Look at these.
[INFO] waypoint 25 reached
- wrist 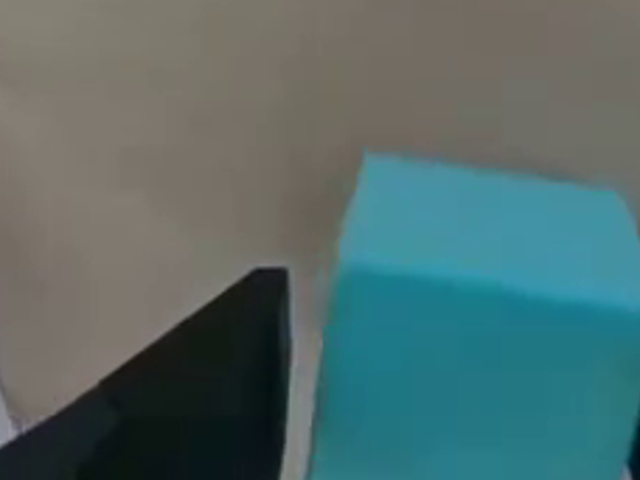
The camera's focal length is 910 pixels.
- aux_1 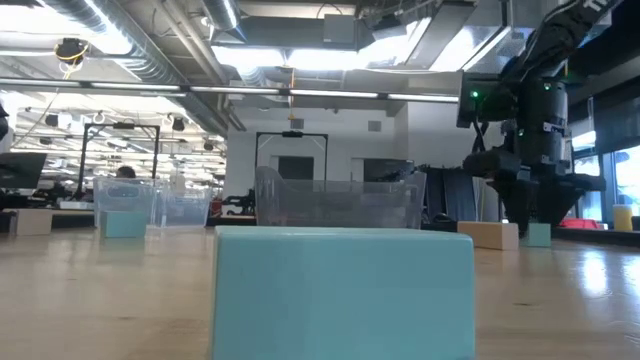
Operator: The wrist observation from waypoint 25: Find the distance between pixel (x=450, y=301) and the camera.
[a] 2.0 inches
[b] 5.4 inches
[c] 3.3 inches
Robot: [c]
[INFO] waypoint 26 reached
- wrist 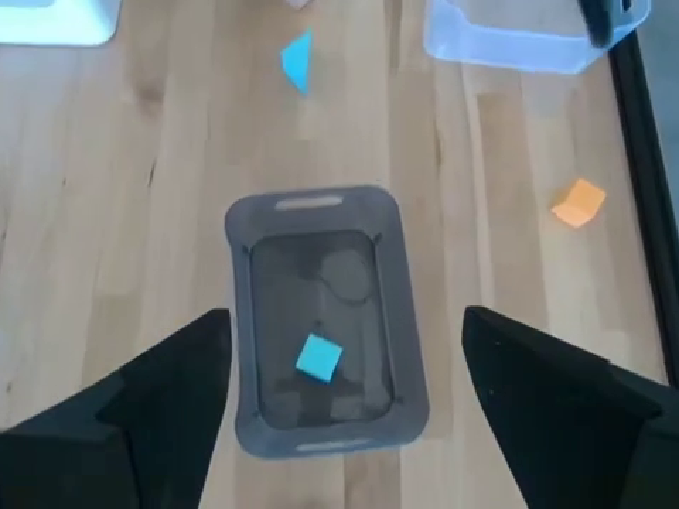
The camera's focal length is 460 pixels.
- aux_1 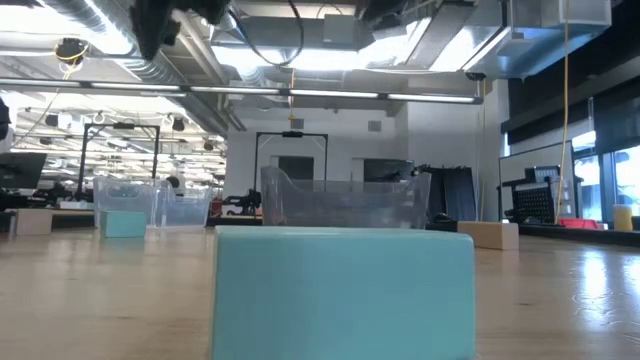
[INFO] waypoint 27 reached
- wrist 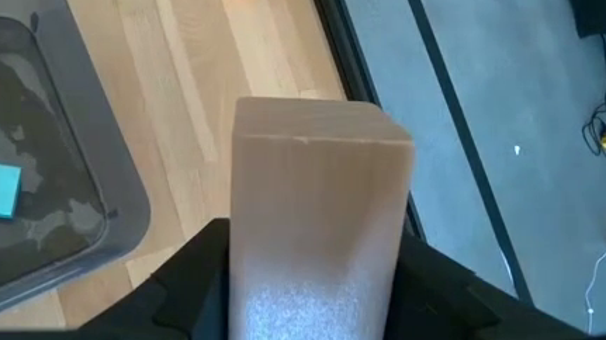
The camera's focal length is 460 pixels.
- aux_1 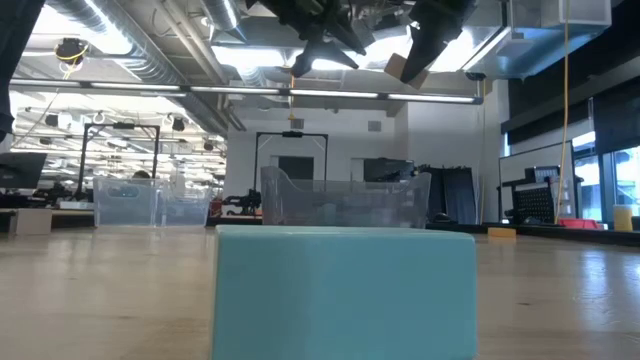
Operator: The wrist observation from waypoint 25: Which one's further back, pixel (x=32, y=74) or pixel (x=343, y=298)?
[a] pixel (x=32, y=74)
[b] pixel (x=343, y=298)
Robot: [a]
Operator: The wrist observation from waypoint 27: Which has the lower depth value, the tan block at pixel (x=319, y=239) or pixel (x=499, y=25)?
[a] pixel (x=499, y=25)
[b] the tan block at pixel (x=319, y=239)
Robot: [b]
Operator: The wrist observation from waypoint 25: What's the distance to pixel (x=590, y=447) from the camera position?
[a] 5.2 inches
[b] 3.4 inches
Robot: [b]
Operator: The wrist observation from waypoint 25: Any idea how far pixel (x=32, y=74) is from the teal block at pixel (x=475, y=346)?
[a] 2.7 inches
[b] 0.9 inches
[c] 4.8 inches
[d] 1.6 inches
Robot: [a]
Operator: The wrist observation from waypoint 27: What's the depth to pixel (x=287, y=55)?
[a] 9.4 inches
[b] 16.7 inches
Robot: [b]
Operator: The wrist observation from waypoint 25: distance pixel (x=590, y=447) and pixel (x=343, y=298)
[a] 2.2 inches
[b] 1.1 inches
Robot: [b]
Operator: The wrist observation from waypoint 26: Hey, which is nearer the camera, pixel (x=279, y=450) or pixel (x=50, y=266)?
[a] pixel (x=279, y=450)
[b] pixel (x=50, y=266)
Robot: [a]
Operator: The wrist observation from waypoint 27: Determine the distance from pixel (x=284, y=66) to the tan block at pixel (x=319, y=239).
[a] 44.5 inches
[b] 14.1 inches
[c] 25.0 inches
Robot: [b]
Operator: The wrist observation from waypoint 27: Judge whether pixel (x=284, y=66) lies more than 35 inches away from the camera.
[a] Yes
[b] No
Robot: [b]
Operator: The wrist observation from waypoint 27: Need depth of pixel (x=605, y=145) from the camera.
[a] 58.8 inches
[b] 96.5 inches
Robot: [b]
